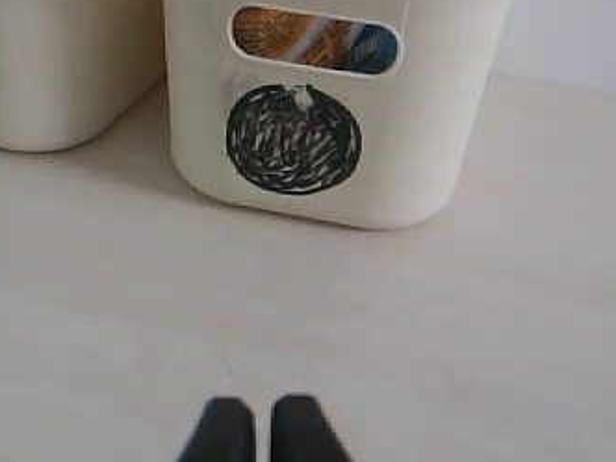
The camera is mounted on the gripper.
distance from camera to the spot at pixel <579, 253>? 483 millimetres
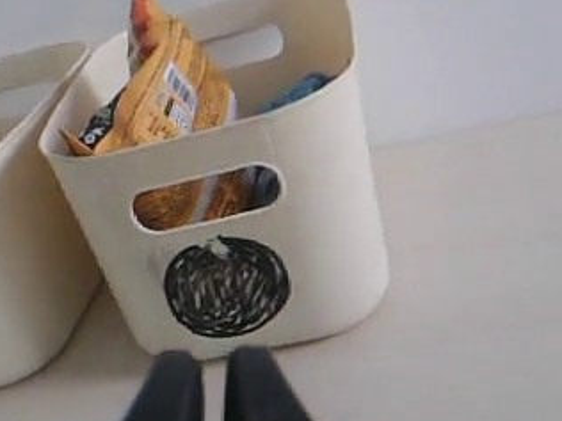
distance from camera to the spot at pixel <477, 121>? 670 millimetres
